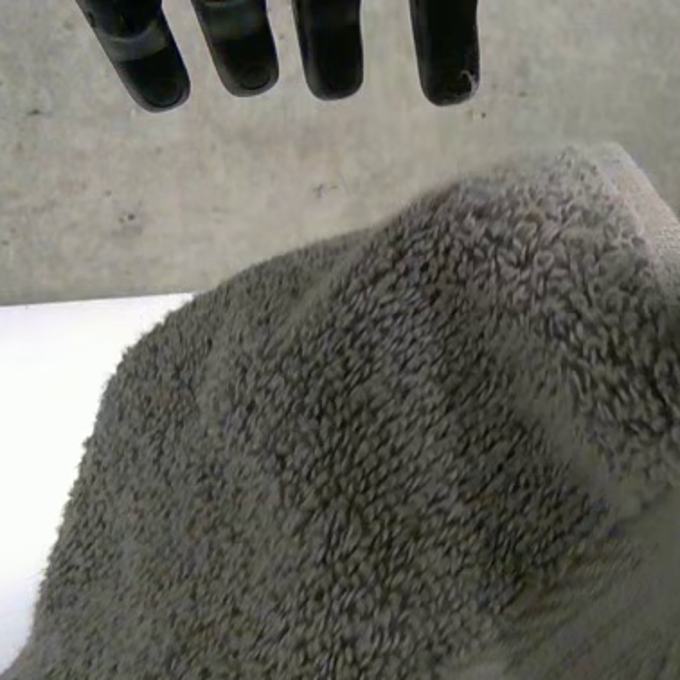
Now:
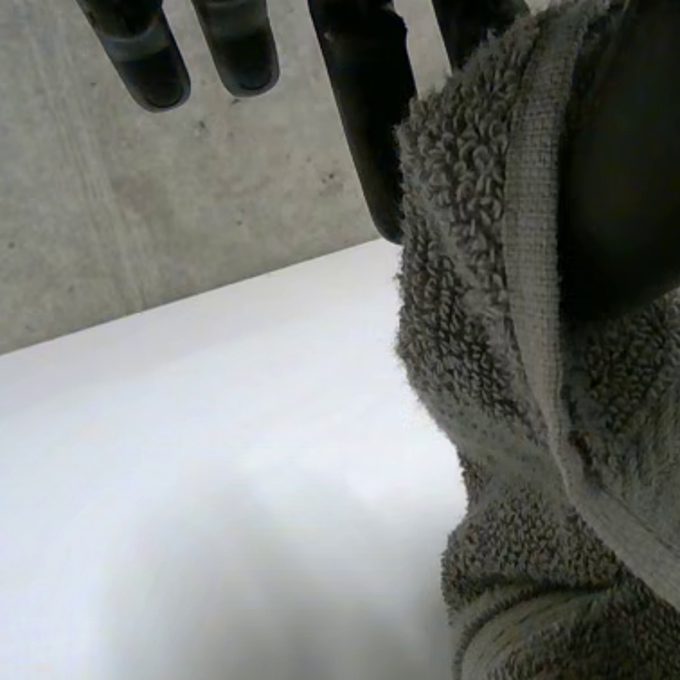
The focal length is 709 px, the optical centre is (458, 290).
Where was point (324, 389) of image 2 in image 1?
[2, 458]
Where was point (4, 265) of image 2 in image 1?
out of view
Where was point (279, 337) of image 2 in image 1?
out of view
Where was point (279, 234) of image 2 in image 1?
[52, 266]
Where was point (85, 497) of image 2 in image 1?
out of view
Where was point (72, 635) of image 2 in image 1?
out of view
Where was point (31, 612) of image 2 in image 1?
out of view
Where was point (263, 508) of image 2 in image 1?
out of view
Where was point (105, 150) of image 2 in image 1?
out of view
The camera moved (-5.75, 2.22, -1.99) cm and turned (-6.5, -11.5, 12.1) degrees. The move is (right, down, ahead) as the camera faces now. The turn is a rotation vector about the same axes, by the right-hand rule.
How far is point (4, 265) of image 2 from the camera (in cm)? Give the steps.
Same point in image 1: out of view, so can't triangulate
Depth ≈ 58.7 cm
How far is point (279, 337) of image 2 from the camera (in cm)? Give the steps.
Same point in image 1: out of view, so can't triangulate
Depth ≈ 52.6 cm
